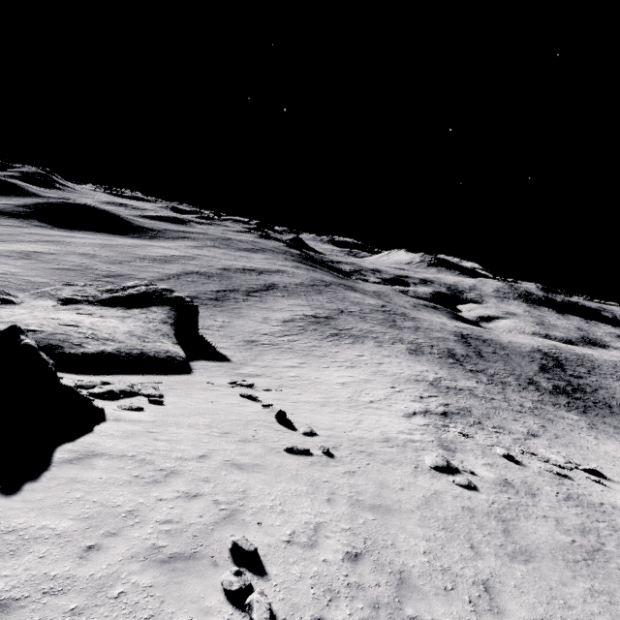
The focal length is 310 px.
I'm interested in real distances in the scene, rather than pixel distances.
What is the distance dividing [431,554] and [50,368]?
1213 centimetres

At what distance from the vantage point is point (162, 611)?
477 centimetres

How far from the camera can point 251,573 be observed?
5945mm

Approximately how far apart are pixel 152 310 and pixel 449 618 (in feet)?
115

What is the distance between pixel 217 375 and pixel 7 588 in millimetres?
20487

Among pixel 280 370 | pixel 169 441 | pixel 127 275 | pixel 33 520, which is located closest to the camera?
pixel 33 520

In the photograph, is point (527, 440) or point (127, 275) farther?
point (127, 275)

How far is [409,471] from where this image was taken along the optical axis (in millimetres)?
12734

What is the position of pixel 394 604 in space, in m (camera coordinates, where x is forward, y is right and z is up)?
(6.18, 1.69, -5.86)

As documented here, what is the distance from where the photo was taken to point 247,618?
5047 mm

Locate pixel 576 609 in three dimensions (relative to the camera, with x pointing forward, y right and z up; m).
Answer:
(7.28, 6.27, -7.04)

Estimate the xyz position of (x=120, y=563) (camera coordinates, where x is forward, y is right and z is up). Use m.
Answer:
(5.38, -3.29, -4.40)

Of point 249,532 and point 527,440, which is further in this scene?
point 527,440

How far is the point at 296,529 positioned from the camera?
7.53 metres

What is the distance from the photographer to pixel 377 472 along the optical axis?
12.0m

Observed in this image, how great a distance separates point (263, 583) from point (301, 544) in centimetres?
145

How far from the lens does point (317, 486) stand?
32.1ft

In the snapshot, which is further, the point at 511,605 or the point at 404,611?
the point at 511,605

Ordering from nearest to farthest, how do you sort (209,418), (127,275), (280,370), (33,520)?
1. (33,520)
2. (209,418)
3. (280,370)
4. (127,275)

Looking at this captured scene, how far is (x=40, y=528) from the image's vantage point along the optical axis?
18.4 feet

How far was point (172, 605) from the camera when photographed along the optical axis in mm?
4902

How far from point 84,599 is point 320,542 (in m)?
4.62

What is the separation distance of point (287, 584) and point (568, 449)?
2606cm
